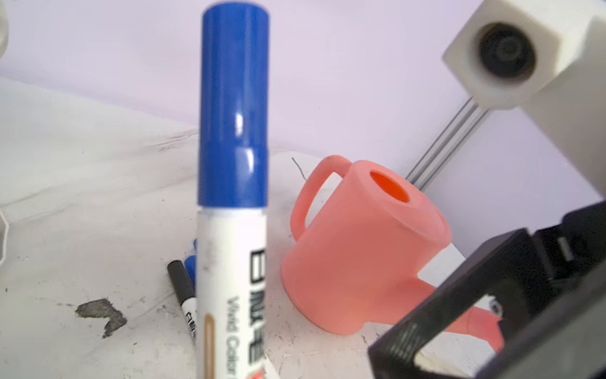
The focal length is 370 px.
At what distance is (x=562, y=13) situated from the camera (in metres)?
0.128

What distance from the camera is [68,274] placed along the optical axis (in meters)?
0.225

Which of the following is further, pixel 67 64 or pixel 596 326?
pixel 67 64

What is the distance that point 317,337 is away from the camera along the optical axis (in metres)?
0.321

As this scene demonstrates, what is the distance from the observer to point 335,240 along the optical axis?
312 millimetres

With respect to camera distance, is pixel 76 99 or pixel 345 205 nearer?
pixel 345 205

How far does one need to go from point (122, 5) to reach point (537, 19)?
1.211ft

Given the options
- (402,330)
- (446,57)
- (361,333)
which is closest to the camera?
(402,330)

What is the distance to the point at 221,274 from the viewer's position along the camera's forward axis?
0.064 metres

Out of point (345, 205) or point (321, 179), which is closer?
point (345, 205)

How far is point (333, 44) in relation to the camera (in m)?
0.520

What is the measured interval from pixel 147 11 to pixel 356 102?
0.334m

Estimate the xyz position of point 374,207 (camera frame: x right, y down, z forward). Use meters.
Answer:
(0.050, 0.014, 0.291)

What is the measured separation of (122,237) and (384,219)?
20.5cm

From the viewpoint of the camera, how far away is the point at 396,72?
60.8cm

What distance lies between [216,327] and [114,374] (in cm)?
18.4

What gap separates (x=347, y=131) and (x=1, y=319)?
534 millimetres

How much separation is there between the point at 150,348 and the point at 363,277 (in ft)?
0.563

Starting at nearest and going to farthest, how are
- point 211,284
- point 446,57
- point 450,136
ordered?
point 211,284, point 446,57, point 450,136

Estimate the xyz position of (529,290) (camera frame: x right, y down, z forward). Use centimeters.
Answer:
(8.0, 3.5, 15.0)

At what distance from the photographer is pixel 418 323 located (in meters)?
0.135

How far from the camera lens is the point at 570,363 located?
3.02 inches

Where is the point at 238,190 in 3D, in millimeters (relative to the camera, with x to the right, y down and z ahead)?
(-12, 0, 65)
